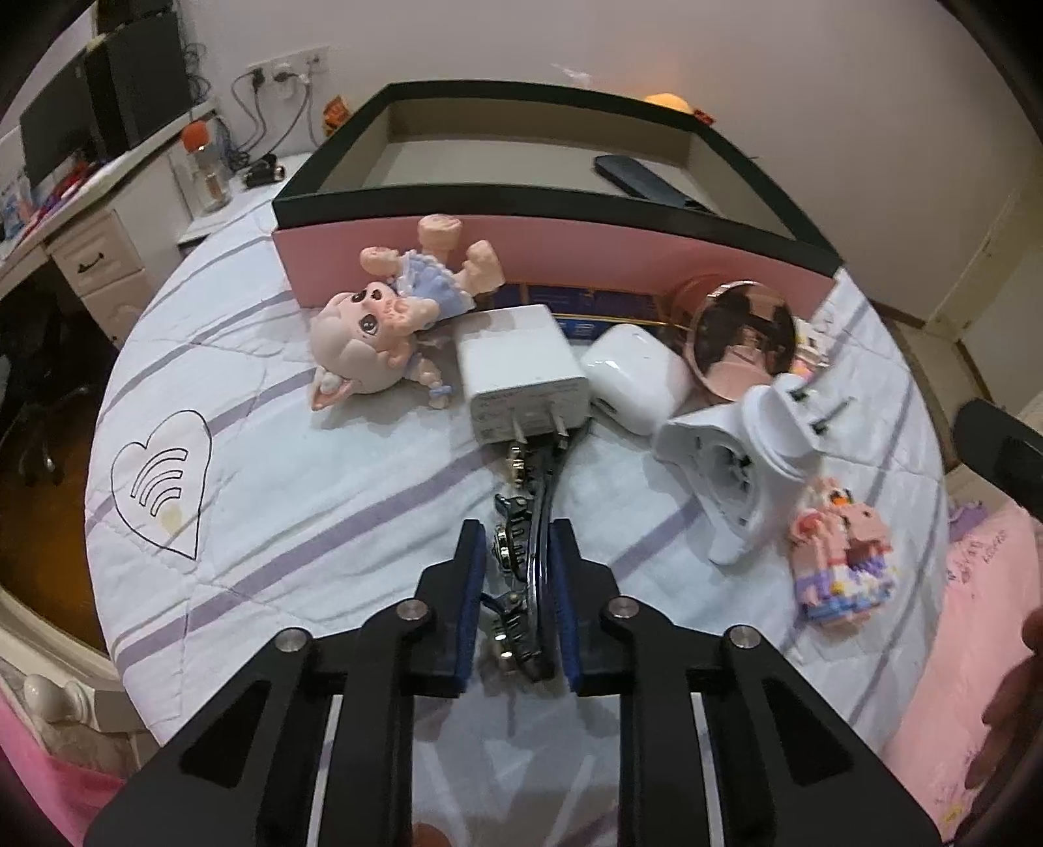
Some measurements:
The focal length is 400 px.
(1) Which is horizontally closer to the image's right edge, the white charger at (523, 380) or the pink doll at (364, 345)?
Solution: the white charger
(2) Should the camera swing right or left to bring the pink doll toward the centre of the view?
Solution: left
